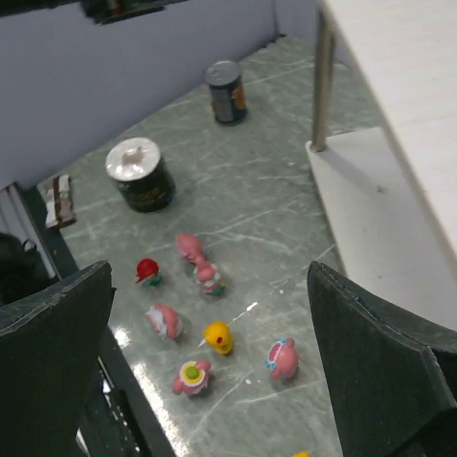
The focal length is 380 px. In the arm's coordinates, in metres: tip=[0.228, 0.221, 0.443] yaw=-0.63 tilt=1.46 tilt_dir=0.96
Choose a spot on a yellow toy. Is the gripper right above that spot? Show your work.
Yellow toy: pixel (217, 336)
Going straight down, the gripper lands at: (279, 411)
Error right in the image ≈ -0.075 m
Error up in the image ≈ 0.089 m
Image right, in the arm's axes = (cos(yaw), sin(yaw)) = (cos(-0.63), sin(-0.63)) = (0.808, -0.589)
Image up, in the arm's axes = (-sin(yaw), cos(yaw)) = (0.589, 0.808)
Move = error right × image right + error up × image up = -0.075 × (0.808, -0.589) + 0.089 × (0.589, 0.808) = (-0.008, 0.116) m
New position = tip + move = (0.228, 0.221) + (-0.008, 0.116) = (0.220, 0.337) m
Length of the move = √((-0.008)² + 0.116²) = 0.116 m
Lined up (within 0.02 m)? 0.116 ≥ 0.02, so no
